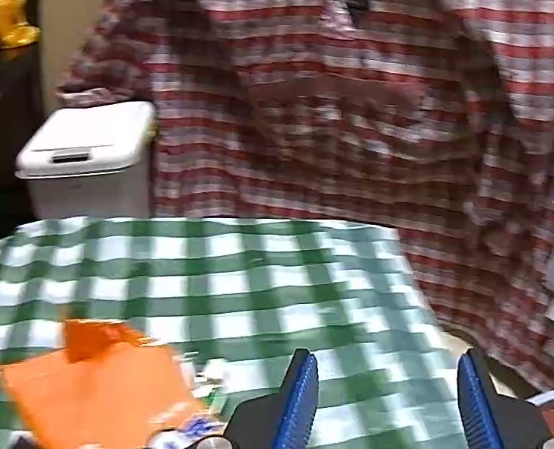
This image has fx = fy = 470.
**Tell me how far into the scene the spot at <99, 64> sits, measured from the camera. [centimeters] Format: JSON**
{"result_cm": 73.5}

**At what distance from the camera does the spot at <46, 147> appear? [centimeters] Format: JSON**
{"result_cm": 62.3}

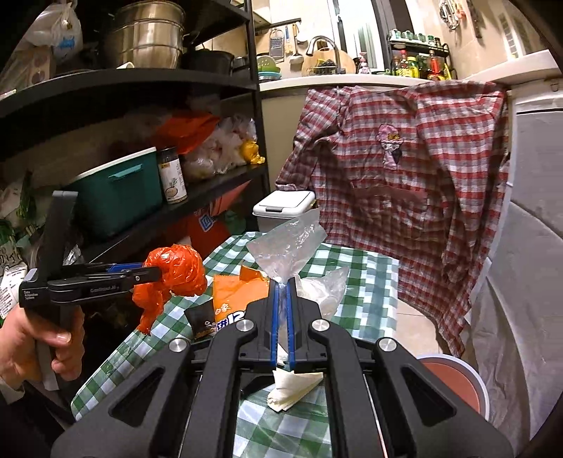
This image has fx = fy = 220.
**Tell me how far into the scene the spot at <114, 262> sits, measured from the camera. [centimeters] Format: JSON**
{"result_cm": 34.9}

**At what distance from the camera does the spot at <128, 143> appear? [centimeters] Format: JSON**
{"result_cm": 50.8}

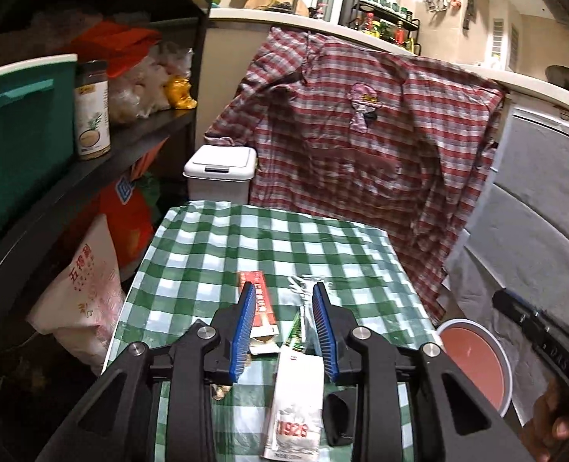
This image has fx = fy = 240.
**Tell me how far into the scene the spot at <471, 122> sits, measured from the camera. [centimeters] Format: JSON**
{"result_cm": 41.3}

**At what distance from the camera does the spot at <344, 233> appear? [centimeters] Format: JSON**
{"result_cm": 48.5}

